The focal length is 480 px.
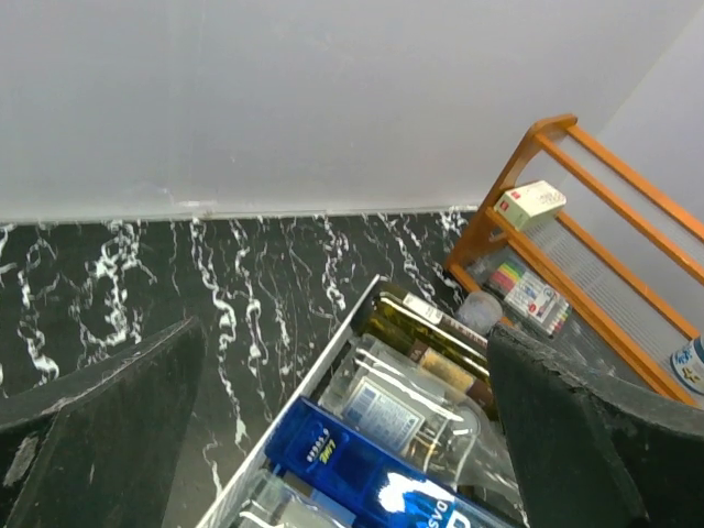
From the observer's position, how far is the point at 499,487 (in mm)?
448

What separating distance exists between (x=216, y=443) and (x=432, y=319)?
287 mm

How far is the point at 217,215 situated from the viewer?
0.78 metres

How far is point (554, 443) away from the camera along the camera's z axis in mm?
98

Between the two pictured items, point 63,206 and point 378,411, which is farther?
point 63,206

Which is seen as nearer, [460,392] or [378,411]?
[378,411]

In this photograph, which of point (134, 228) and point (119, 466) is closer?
point (119, 466)

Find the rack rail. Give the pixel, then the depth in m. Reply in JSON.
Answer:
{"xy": [550, 275], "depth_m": 0.676}

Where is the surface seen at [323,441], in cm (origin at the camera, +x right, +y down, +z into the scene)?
(-2.4, 15.3, 40.7)

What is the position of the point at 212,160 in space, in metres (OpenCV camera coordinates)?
(-0.213, -0.159, 0.726)

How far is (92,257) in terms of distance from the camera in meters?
0.66

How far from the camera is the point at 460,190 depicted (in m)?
0.97

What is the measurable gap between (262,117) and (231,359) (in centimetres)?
35.1

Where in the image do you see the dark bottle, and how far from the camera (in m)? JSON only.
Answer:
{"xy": [433, 332], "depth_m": 0.511}

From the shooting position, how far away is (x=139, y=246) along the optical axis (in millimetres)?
695

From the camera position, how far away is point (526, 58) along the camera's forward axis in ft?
2.54

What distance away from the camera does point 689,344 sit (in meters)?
0.60

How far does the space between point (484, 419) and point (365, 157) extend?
503 mm

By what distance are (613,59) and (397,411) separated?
765 mm

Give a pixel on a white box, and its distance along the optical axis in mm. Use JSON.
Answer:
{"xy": [532, 202], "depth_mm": 708}
